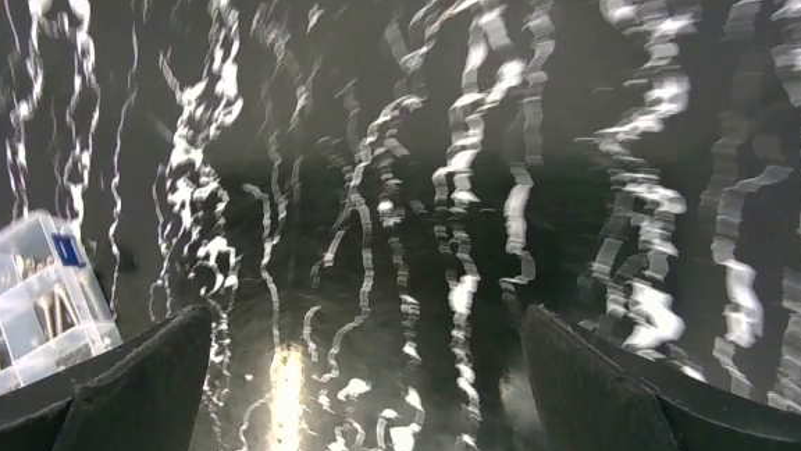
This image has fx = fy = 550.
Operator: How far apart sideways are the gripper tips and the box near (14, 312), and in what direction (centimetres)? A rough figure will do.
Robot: Left: 29 cm
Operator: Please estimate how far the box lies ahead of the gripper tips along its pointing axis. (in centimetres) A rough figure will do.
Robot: 17 cm
